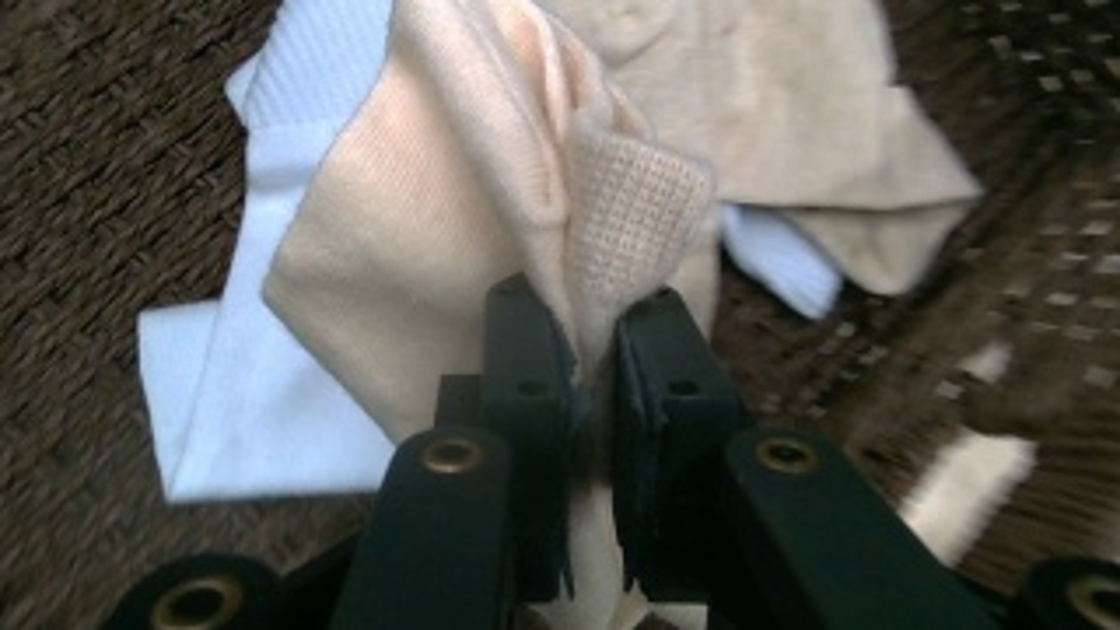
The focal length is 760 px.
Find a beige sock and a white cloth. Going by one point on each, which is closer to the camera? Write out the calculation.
Beige sock: at (495, 173), depth: about 10.2 cm
White cloth: at (264, 435), depth: about 18.3 cm
Comparison: 10.2 < 18.3
Answer: beige sock
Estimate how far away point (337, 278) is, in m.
0.124
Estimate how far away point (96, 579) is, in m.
0.181
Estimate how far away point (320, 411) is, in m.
0.187
